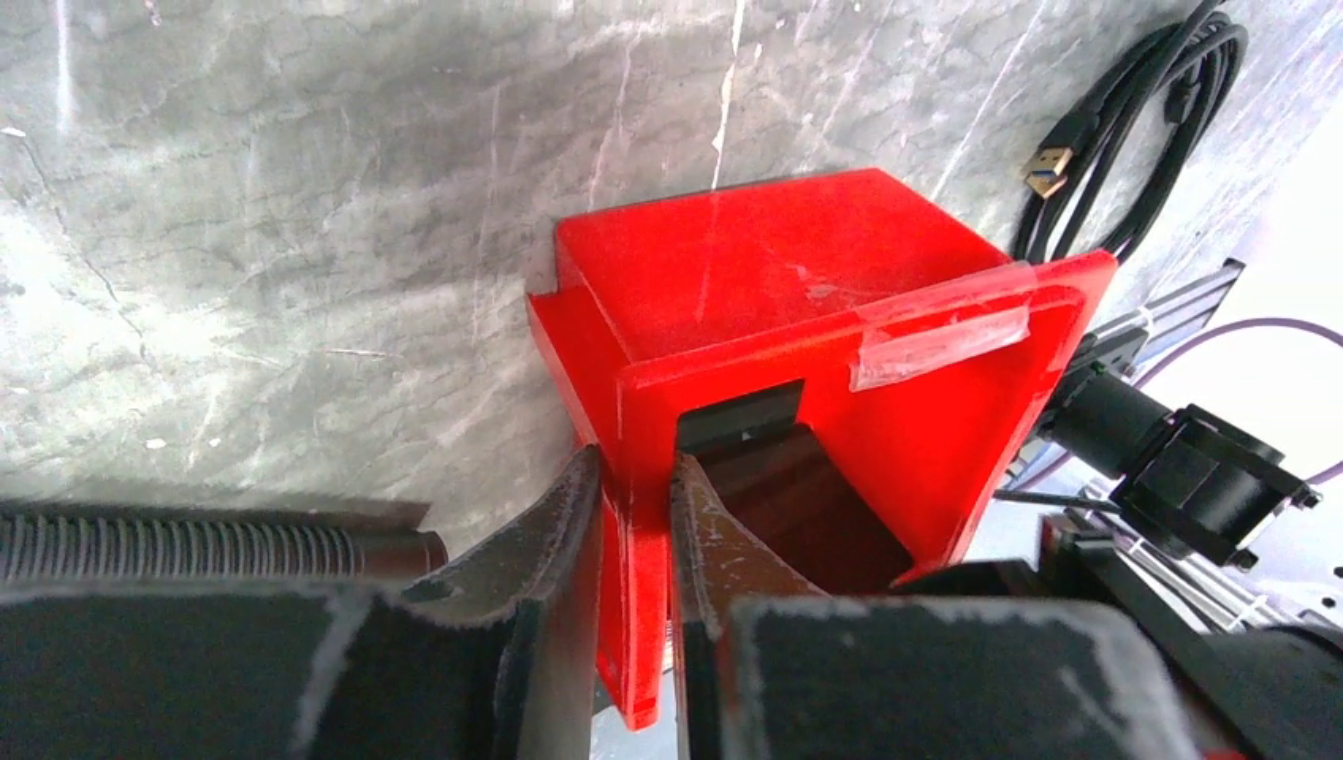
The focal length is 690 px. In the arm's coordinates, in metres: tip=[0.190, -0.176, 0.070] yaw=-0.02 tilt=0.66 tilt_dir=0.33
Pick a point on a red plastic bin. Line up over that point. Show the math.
Red plastic bin: pixel (748, 288)
Going straight down, the gripper lands at: (519, 335)
Offset right in the image: about 0.033 m
Offset up in the image: about 0.029 m
Image right, in the arm's axes = (cos(yaw), sin(yaw)) = (cos(-0.02), sin(-0.02)) = (1.000, -0.020)
Image up, in the arm's axes = (-sin(yaw), cos(yaw)) = (0.020, 1.000)
Move = offset right * image right + offset up * image up = 0.033 * (1.000, -0.020) + 0.029 * (0.020, 1.000) = (0.034, 0.028) m
Goal = tip + move = (0.190, -0.176) + (0.034, 0.028) = (0.224, -0.148) m
Length of the move = sqrt(0.034^2 + 0.028^2) = 0.044 m
Lined up to begin with (within 0.02 m)? 0.044 >= 0.02, so no
